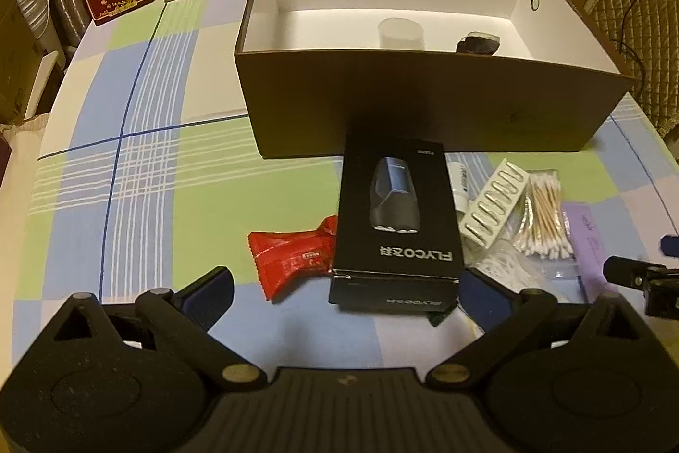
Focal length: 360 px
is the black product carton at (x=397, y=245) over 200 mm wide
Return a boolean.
False
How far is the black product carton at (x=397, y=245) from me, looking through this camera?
20.6 cm
